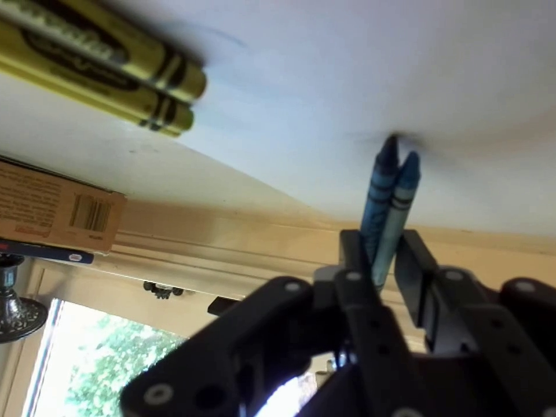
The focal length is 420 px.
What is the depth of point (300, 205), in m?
0.27
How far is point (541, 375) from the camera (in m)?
0.08
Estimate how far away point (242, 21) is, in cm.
8.1
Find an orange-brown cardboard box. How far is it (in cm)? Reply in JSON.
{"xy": [31, 199], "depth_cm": 30.2}
